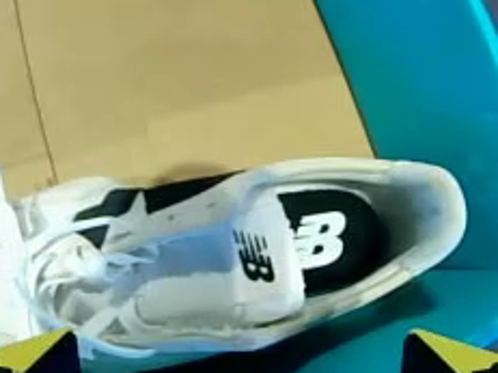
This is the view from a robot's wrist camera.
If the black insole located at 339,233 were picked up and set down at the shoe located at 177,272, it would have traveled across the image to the left.
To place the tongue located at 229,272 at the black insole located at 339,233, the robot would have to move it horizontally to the right in the image.
